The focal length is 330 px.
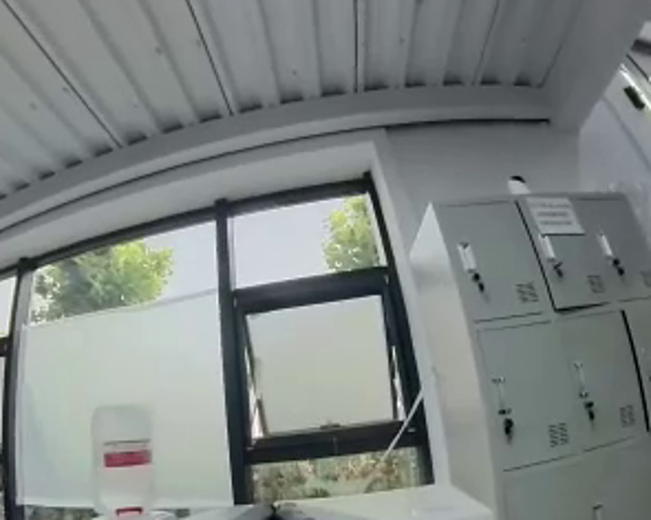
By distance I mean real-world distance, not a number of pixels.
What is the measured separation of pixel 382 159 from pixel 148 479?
1915 mm

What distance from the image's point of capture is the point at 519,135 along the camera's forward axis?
2.002m

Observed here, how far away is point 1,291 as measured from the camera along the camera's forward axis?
2013 mm

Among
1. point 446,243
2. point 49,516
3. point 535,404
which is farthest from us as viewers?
point 49,516

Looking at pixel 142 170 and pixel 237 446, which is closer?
pixel 237 446

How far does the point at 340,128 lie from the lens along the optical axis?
1.947 metres

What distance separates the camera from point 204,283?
1.939m

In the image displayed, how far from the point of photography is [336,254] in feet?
6.567

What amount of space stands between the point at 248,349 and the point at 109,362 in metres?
0.894

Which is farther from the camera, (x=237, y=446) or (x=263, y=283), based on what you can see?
(x=263, y=283)

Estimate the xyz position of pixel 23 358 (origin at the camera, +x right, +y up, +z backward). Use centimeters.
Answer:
(-212.5, -57.7, -171.9)

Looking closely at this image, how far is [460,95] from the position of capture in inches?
77.67

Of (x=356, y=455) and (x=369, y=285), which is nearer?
(x=356, y=455)

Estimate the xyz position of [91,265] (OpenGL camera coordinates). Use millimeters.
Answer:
(-1636, 36, -2051)

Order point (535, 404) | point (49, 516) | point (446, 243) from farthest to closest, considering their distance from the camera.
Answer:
point (49, 516)
point (446, 243)
point (535, 404)

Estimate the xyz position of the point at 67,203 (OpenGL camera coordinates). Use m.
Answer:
(-1.672, 0.465, -1.880)

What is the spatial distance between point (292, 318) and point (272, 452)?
75.5 centimetres

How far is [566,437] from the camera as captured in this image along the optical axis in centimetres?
81.2

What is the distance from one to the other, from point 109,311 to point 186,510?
1326mm

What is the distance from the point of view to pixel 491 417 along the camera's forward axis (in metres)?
0.851

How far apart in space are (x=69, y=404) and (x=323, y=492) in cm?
166.1

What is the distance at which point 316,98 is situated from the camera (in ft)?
6.459

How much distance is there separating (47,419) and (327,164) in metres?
2.407
